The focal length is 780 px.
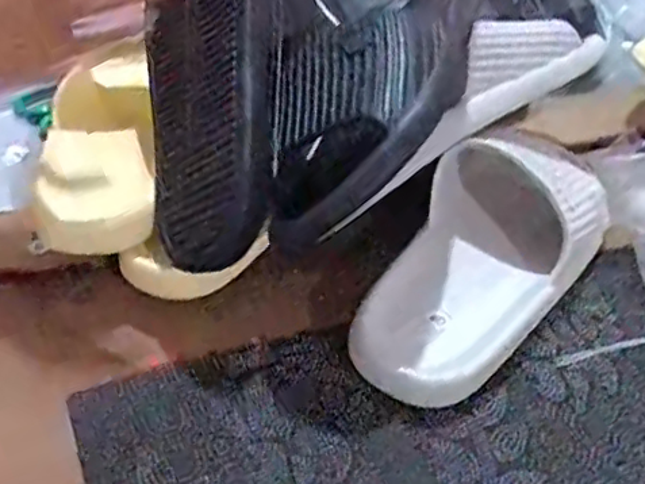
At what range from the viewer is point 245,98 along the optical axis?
1.402ft

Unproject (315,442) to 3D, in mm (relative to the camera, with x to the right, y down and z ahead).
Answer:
(-4, 107, 413)

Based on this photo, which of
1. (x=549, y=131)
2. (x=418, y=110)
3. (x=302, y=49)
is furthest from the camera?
(x=549, y=131)

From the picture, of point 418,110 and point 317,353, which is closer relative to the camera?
point 317,353

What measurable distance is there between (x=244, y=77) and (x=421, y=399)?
204mm

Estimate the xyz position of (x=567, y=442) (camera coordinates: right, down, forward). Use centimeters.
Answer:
(13.2, 10.8, 42.5)

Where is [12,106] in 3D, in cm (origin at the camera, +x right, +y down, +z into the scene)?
(-24.8, -10.9, 61.0)

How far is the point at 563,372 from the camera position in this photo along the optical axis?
458mm

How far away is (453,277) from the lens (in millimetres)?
487

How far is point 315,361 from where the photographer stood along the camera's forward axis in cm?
44.7

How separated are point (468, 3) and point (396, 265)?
0.853 ft

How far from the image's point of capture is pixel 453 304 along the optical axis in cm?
47.1

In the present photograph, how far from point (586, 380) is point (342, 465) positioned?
0.511 ft

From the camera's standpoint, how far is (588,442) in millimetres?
426

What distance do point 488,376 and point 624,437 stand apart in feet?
0.252

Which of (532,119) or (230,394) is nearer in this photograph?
(230,394)

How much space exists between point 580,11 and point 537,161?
265mm

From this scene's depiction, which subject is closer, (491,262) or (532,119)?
(491,262)

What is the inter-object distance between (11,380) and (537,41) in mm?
396

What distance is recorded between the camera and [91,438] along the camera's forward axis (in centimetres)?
40.5

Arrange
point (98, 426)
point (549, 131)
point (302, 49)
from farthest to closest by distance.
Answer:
point (549, 131) > point (302, 49) > point (98, 426)

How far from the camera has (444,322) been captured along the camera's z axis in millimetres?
461

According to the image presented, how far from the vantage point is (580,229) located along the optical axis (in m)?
0.495
